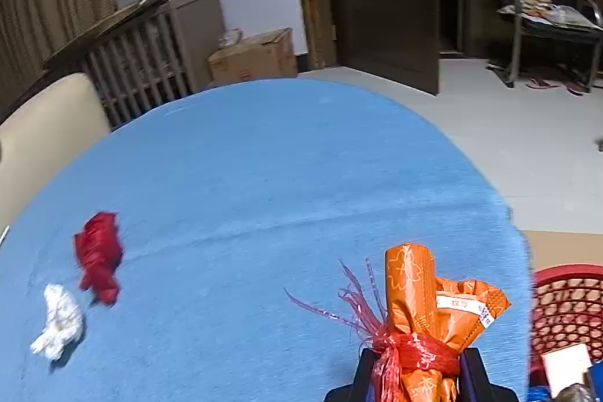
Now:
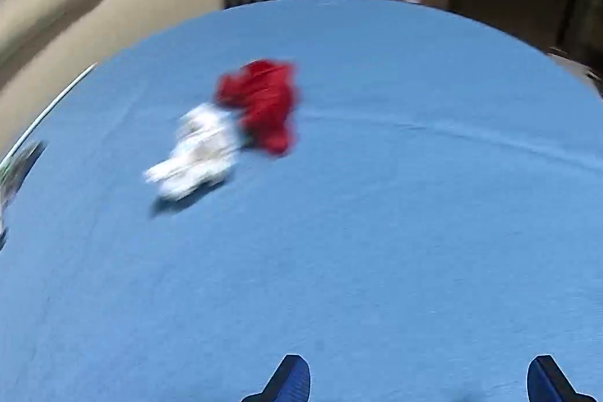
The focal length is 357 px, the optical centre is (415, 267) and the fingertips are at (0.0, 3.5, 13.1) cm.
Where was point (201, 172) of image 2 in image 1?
[61, 339]
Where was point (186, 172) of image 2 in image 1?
[53, 341]
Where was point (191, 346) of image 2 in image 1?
out of view
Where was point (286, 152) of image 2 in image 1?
[116, 300]
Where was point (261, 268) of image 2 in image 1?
[107, 401]
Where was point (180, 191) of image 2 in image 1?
[56, 354]
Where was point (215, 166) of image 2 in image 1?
[68, 331]
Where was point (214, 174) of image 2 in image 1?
[69, 338]
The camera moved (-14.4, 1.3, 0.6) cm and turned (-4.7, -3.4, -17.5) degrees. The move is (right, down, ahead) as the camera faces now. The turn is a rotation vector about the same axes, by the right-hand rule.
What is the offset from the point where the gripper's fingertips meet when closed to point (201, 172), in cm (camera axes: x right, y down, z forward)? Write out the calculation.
Match in image 1: (61, 339)
Lens distortion: too large to triangulate
Depth by eye ≈ 19.1 cm
Right of the camera ≈ -13.6 cm
Down from the camera ≈ -6.0 cm
From the fingertips = (right, down, depth) − fingertips = (-13.6, -6.0, 19.1) − (0.0, 3.5, 13.1) = (-13.6, -9.5, 6.0) cm
Would the fingertips close on that exact spot? no
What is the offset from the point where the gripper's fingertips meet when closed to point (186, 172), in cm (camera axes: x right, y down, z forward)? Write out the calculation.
Match in image 1: (53, 341)
Lens distortion: too large to triangulate
Depth by eye ≈ 18.5 cm
Right of the camera ≈ -14.5 cm
Down from the camera ≈ -6.0 cm
From the fingertips = (right, down, depth) − fingertips = (-14.5, -6.0, 18.5) − (0.0, 3.5, 13.1) = (-14.5, -9.5, 5.4) cm
Would the fingertips close on that exact spot? no
